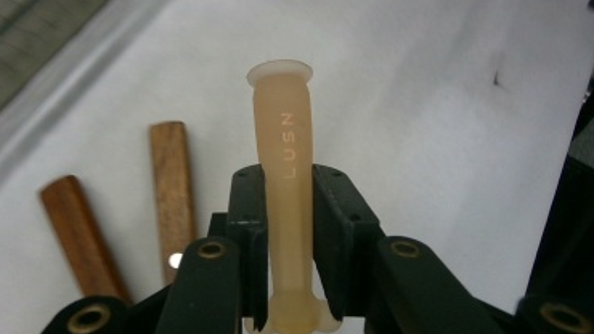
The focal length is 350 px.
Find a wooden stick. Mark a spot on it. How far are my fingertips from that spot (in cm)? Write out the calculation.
Where the fingertips would meet: pixel (288, 193), depth ≈ 11.4 cm
Wooden stick: pixel (66, 203), depth ≈ 13.8 cm
Forward = object depth − fingertip depth = 13.8 − 11.4 = 2.4 cm
Right of the fingertips ≈ -8.6 cm
Down from the fingertips ≈ 0.5 cm
Straight-line distance = √(forward² + right² + down²) = √(2.4² + (-8.6)² + 0.5²) = 8.9 cm
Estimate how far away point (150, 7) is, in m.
0.185
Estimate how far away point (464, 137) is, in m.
0.174
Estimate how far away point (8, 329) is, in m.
0.131
